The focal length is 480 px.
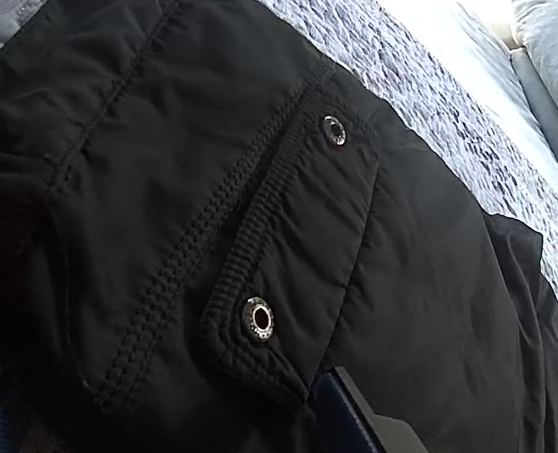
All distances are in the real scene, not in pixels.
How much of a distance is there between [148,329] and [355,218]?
85 millimetres

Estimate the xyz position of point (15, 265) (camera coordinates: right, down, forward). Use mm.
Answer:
(-52, 8, 83)

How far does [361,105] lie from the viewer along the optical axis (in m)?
0.194

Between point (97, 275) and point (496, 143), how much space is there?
28.48 inches

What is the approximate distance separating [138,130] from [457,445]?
16.5 centimetres

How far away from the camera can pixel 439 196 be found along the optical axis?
0.220 meters

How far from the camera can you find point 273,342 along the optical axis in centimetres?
12.1

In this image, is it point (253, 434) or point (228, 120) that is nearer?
point (253, 434)

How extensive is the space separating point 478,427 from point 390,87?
32.3cm

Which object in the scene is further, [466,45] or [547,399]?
[466,45]

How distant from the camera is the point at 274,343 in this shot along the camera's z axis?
0.121 metres

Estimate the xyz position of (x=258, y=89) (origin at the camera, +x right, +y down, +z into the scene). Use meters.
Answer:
(-0.006, -0.045, 0.153)

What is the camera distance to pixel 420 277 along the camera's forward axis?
181mm

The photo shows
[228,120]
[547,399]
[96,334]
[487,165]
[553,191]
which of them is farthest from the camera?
[553,191]

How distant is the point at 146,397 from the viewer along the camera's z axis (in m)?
0.094

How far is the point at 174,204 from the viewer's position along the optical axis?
11.8cm

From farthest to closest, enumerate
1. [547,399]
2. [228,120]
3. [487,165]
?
1. [487,165]
2. [547,399]
3. [228,120]

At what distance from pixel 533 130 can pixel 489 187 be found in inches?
27.41

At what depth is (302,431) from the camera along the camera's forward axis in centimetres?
12.2

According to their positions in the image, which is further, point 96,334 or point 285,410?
point 285,410

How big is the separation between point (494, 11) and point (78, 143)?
1.860 meters

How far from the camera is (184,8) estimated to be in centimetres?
14.4

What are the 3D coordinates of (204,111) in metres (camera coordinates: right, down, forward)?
(-0.021, -0.035, 0.138)
